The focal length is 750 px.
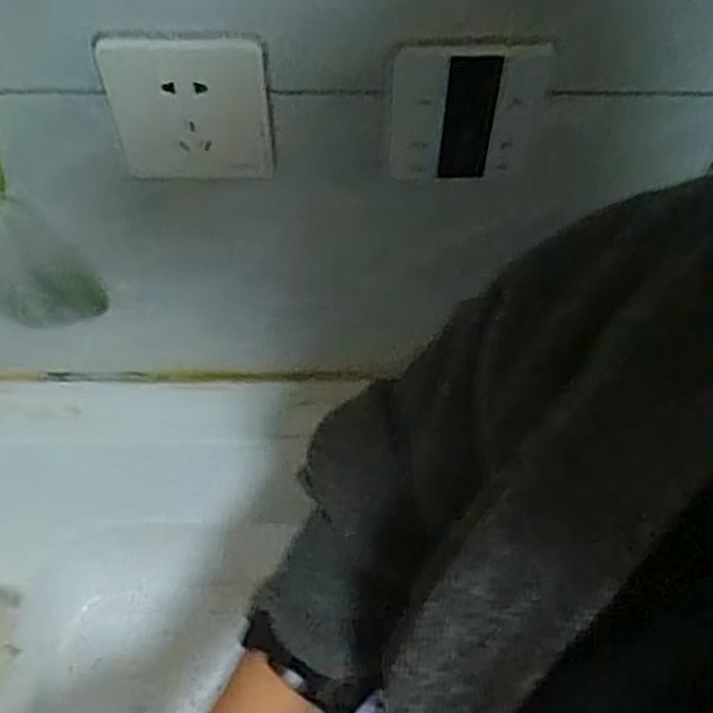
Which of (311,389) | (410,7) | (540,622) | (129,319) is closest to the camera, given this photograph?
(540,622)

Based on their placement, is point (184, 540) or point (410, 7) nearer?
point (410, 7)

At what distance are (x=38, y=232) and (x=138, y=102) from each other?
14.0cm

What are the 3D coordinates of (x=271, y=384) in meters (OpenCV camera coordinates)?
(-0.076, 0.025, 0.670)

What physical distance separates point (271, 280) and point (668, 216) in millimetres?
353

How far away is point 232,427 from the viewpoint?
66.6cm

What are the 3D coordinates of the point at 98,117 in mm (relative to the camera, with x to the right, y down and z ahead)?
(-147, -136, 427)

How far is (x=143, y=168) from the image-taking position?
0.45 meters

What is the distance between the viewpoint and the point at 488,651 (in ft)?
0.91

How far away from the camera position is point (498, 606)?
0.27 m

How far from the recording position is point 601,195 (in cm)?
46.3

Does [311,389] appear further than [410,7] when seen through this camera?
Yes

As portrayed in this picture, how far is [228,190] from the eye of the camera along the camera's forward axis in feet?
1.54

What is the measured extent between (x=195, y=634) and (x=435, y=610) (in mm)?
426

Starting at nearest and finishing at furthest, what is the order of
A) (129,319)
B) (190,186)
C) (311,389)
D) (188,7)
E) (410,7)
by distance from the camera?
(188,7), (410,7), (190,186), (129,319), (311,389)

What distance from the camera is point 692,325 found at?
0.26m

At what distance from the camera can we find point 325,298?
1.923 ft

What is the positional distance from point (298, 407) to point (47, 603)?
0.875ft

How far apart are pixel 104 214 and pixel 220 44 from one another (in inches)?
6.46

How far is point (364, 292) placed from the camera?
57.0 centimetres

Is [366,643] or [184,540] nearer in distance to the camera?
[366,643]

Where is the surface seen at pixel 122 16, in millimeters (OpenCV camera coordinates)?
(-115, -168, 370)

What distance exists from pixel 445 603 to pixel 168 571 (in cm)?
42.0
